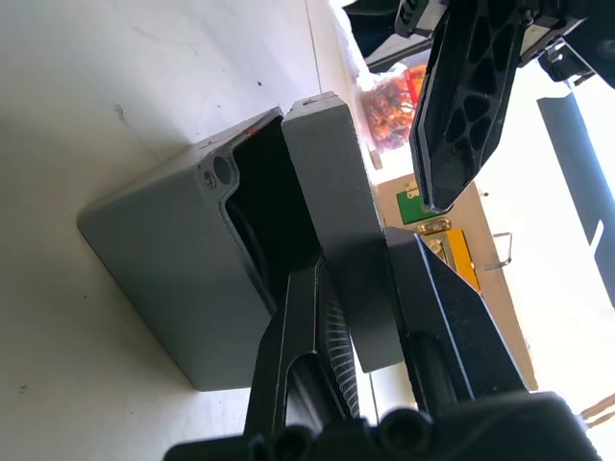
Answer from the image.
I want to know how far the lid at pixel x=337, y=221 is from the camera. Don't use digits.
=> Eighty-seven millimetres
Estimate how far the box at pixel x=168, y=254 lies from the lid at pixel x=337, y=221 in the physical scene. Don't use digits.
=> Forty-three millimetres
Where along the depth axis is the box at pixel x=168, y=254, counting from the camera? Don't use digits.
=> Ninety-four millimetres
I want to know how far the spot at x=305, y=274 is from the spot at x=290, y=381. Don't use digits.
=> Twenty-eight millimetres
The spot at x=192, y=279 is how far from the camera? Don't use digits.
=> Ninety-six millimetres
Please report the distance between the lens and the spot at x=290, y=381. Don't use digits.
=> Sixty-two millimetres
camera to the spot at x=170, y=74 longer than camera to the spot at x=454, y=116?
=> Yes
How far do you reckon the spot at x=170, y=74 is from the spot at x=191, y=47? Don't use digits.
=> Thirty millimetres
